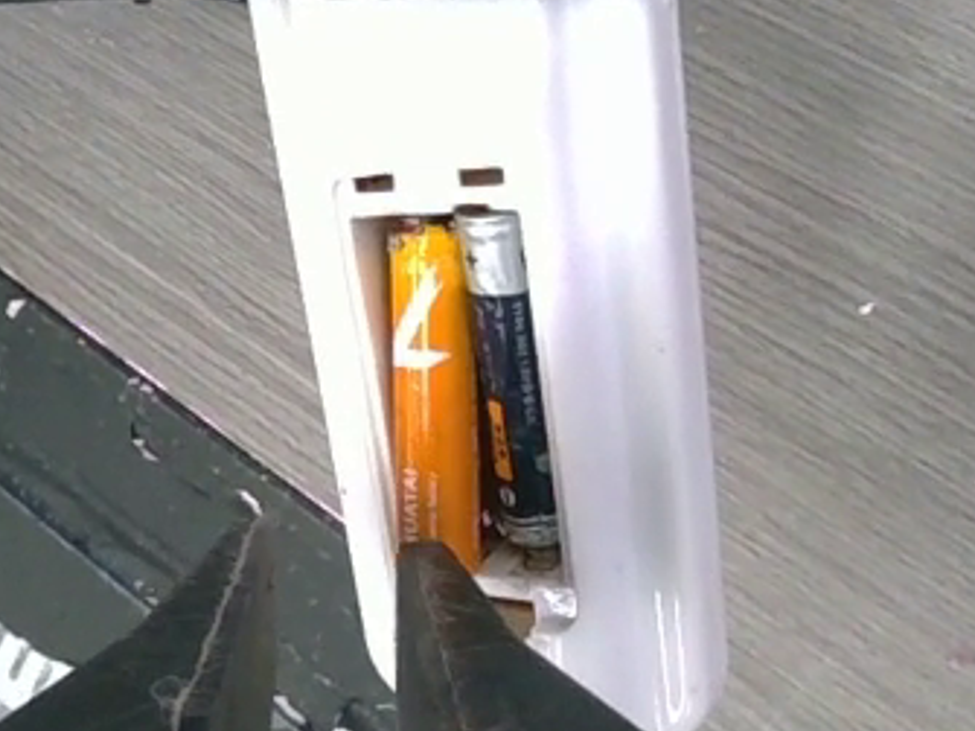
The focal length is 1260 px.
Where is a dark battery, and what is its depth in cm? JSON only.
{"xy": [490, 225], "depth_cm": 13.9}
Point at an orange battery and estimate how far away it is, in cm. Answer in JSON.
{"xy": [438, 470], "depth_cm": 14.9}
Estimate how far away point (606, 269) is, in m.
0.134
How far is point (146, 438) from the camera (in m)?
0.399
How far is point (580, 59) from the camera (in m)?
0.126
